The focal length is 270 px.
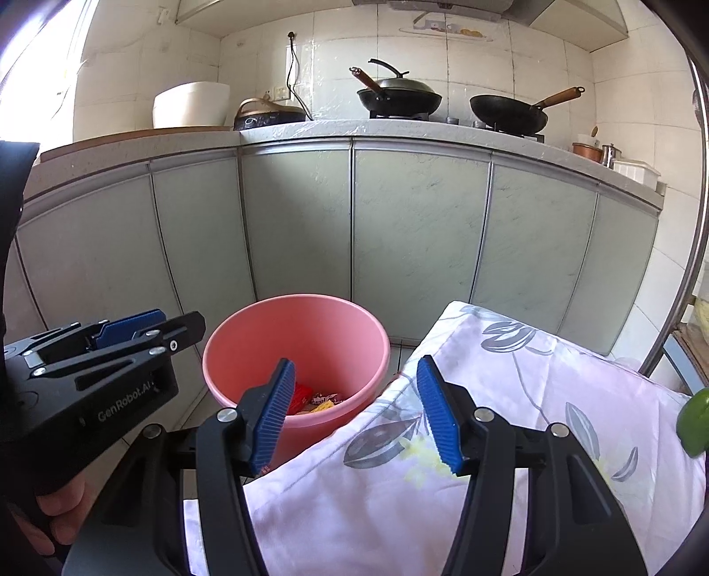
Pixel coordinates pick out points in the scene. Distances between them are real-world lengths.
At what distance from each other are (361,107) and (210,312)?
110.5 cm

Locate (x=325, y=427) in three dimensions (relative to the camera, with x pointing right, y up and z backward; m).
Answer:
(-0.028, -0.125, -0.229)

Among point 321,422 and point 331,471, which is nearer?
point 331,471

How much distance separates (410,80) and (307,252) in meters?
0.731

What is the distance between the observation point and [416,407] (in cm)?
24.0

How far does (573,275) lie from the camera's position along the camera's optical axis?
70.6 cm

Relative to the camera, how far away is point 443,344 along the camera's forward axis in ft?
1.013

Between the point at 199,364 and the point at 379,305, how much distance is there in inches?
24.51

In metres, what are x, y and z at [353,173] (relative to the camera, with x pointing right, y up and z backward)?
(-0.007, 0.341, -0.727)

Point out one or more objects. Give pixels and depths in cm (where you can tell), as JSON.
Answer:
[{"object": "floral cloth", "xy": [509, 384], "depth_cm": 26.1}, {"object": "pink bucket", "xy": [301, 328], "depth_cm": 41.7}, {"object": "green pepper", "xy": [694, 421]}]

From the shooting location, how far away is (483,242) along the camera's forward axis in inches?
29.16

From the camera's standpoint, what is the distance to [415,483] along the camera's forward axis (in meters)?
0.175

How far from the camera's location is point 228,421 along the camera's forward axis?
0.232 ft

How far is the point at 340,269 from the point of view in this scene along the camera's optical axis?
0.889 metres

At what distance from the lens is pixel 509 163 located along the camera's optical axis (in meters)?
0.610

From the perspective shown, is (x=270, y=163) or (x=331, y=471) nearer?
(x=331, y=471)

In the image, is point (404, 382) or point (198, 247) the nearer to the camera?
point (404, 382)

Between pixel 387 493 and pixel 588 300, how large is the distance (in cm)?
100.4
